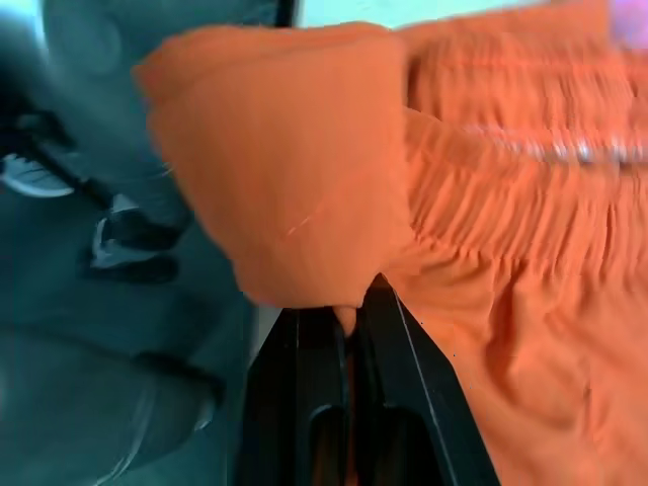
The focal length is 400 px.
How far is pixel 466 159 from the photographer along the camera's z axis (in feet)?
0.35

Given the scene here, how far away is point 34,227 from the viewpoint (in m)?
0.83

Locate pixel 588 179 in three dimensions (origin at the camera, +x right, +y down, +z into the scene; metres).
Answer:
(0.079, -0.018, 0.116)

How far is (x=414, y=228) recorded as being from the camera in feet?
0.34

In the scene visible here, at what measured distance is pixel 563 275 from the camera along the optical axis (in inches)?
4.33

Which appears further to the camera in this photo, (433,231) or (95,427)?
(95,427)

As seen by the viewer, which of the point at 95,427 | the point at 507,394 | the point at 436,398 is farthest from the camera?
the point at 95,427

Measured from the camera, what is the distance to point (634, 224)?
0.384 ft

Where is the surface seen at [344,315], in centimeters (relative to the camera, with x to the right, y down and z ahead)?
(0.4, 1.2, 6.7)

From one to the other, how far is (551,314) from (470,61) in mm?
78

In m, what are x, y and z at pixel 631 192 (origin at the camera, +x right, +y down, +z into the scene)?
(0.094, -0.015, 0.119)

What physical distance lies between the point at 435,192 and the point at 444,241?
13mm

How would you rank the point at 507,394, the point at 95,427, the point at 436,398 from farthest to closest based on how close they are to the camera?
the point at 95,427 > the point at 507,394 > the point at 436,398

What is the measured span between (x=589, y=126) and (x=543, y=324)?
0.07 metres

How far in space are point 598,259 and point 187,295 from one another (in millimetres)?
782

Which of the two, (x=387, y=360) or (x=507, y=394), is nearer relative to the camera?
(x=387, y=360)

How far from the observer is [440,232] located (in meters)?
0.10

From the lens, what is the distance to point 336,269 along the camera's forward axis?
6.6cm

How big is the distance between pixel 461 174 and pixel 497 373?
2.03 inches

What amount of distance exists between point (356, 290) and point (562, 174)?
0.08 metres

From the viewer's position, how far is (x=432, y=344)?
2.69 inches

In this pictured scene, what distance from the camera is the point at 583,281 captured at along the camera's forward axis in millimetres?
113

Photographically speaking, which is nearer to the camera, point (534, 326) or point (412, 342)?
point (412, 342)
